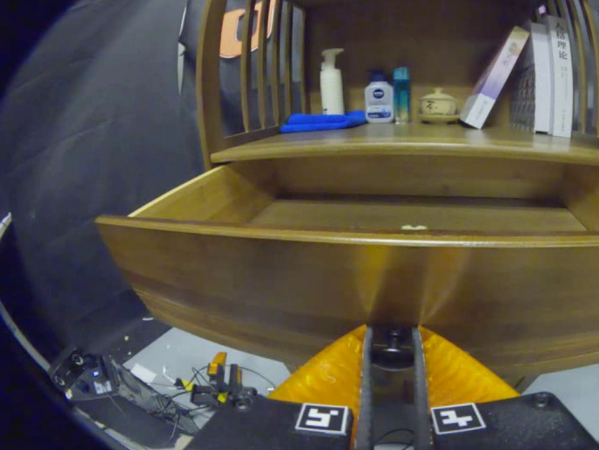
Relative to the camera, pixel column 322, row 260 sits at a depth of 0.124 m.
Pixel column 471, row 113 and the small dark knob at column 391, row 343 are 0.420 m apart.
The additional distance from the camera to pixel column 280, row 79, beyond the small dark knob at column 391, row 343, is 0.398 m.
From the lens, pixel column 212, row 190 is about 0.333 m away.
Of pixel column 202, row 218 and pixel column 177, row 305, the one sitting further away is pixel column 202, row 218.
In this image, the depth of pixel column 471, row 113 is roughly 0.350 m.
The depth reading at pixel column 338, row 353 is 0.113 m.
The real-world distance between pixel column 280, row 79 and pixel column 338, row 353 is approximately 0.575 m.
